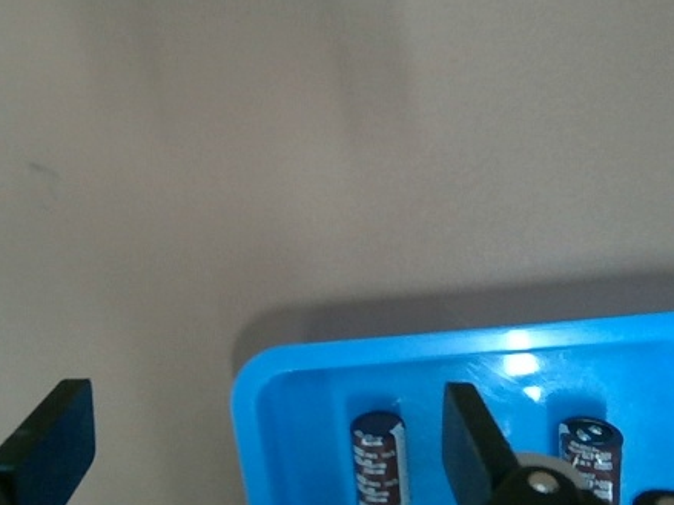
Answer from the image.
the capacitors horizontal side vs hand	Right.
Aim at the capacitors image vertical direction	Down.
